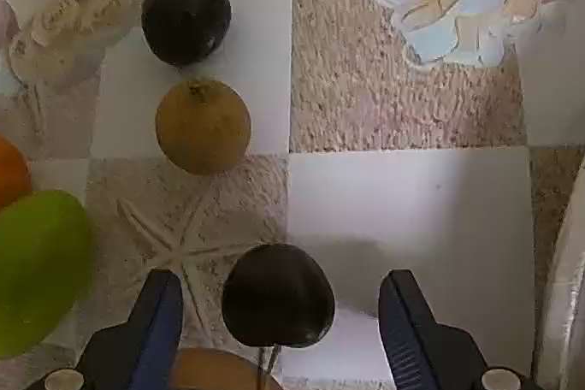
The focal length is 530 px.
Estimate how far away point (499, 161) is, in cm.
13.1
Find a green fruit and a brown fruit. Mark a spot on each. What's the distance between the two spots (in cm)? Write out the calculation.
Green fruit: pixel (23, 269), depth ≈ 12.8 cm
Brown fruit: pixel (199, 119), depth ≈ 13.2 cm
Gap in the image plane ≈ 6.4 cm
Depth gap = 13.2 - 12.8 = 0.4 cm
Straight-line distance = √(gap in the image plane² + depth gap²) = √(6.4² + 0.4²) = 6.4 cm
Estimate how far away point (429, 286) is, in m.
0.128
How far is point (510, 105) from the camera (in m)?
0.134
